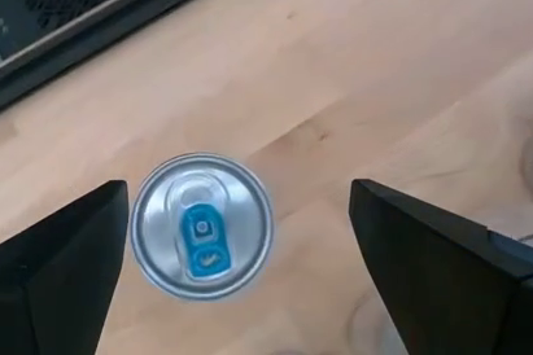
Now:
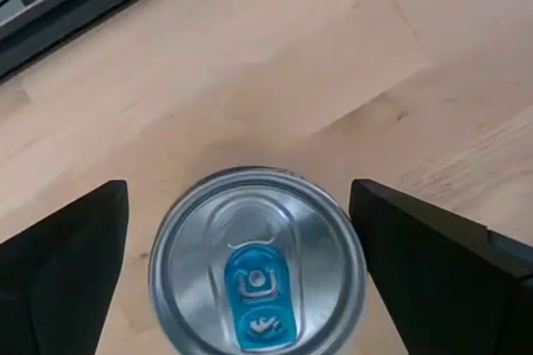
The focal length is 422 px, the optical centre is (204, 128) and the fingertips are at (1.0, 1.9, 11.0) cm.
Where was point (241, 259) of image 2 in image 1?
[191, 214]
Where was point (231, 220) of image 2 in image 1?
[183, 189]
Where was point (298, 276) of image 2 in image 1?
[231, 225]
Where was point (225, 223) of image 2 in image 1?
[179, 191]
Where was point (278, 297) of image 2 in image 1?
[217, 239]
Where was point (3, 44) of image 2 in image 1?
out of view
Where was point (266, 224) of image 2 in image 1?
[208, 191]
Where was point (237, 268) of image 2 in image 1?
[189, 221]
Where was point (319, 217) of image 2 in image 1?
[244, 185]
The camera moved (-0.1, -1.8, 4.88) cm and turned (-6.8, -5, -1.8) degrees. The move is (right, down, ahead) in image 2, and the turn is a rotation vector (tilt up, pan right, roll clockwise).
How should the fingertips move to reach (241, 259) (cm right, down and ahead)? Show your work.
Match in image 1: (191, 214)
Lens distortion: small
With the camera's turn undone = (191, 214) rotated by (6.8, 5, 1.8) degrees = (226, 163)
Parallax in y = 163 - 259 = -96 px
Pixels from centre = 163 - 128 = 35 px
Depth = (focal length × move down - pixels from centre × move ahead) / parallax = (422 × (-1.8) - 35 × 4.88) / (-96) = (-759.6 - 170.8) / (-96) = -930.4 / (-96) = 9.7 cm
Right of the camera = (x - centre x) × depth / focal length = (241 - 204) × 9.7 / 422 = 0.9 cm
Down from the camera = (y - centre y) × depth / focal length = (259 - 128) × 9.7 / 422 = 3.0 cm
From the fingertips = (right, down, depth) - fingertips = (0.9, 3.0, 9.7) - (1.0, 1.9, 11.0) = (-0.1, 1.1, -1.3) cm
If I closed now, would that point be between the fingertips? yes
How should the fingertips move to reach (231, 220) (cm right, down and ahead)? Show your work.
Match in image 1: (183, 189)
Lens distortion: small
With the camera's turn undone = (183, 189) rotated by (6.8, 5, 1.8) degrees = (219, 138)
Parallax in y = 138 - 220 = -82 px
Pixels from centre = 138 - 128 = 10 px
Depth = (focal length × move down - pixels from centre × move ahead) / parallax = (422 × (-1.8) - 10 × 4.88) / (-82) = (-759.6 - 48.8) / (-82) = -808.4 / (-82) = 9.9 cm
Right of the camera = (x - centre x) × depth / focal length = (231 - 204) × 9.9 / 422 = 0.6 cm
Down from the camera = (y - centre y) × depth / focal length = (220 - 128) × 9.9 / 422 = 2.2 cm
From the fingertips = (right, down, depth) - fingertips = (0.6, 2.2, 9.9) - (1.0, 1.9, 11.0) = (-0.4, 0.3, -1.1) cm
If I closed now, would that point be between the fingertips? yes
